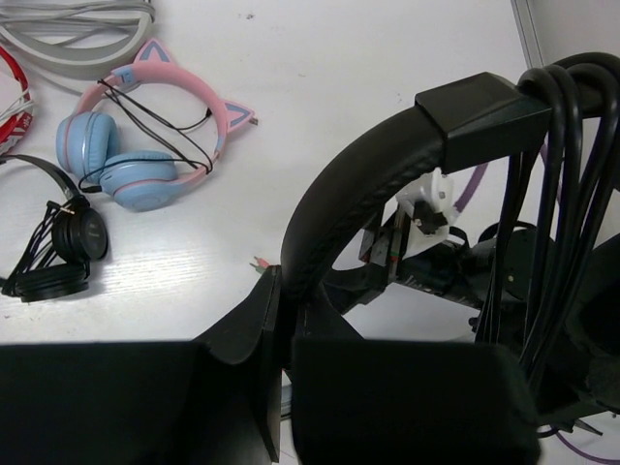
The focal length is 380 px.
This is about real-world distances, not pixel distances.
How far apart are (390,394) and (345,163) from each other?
7.1 centimetres

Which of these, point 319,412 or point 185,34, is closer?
point 319,412

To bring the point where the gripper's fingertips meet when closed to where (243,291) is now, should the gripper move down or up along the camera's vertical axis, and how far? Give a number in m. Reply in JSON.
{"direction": "down", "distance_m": 0.059}

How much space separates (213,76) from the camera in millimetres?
553

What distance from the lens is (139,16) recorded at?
0.486 meters

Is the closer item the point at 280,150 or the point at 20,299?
the point at 20,299

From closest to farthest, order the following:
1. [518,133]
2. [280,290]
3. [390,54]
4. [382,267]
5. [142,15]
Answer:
[518,133], [280,290], [382,267], [142,15], [390,54]

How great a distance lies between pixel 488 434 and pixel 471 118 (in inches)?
2.83

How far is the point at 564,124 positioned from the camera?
0.085 m

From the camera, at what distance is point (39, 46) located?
458 millimetres

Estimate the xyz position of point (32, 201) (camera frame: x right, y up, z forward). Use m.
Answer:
(-0.344, 0.043, 0.467)

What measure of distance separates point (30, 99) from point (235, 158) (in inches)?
10.14

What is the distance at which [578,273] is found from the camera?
0.109 metres

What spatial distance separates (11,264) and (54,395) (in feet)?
1.771

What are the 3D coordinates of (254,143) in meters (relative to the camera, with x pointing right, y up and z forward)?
(-0.082, 0.135, 0.557)

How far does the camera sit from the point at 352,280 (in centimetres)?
33.1

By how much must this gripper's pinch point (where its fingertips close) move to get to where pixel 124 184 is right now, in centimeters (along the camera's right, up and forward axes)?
(-20.7, 7.6, 28.4)

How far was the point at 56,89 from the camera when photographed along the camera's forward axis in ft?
1.610

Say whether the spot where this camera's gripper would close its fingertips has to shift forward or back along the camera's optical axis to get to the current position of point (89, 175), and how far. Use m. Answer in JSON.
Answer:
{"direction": "forward", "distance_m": 0.277}

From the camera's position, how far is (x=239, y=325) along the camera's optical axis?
9.0cm

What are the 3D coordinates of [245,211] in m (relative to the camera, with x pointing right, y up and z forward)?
(-0.091, 0.034, 0.540)

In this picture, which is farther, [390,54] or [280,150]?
[390,54]

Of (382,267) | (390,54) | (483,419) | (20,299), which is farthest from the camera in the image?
(390,54)

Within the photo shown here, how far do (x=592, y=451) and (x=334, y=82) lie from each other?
0.754m

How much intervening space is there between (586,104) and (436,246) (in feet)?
0.889

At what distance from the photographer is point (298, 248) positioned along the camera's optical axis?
0.102 m

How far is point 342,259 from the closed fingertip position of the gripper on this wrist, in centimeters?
42.3
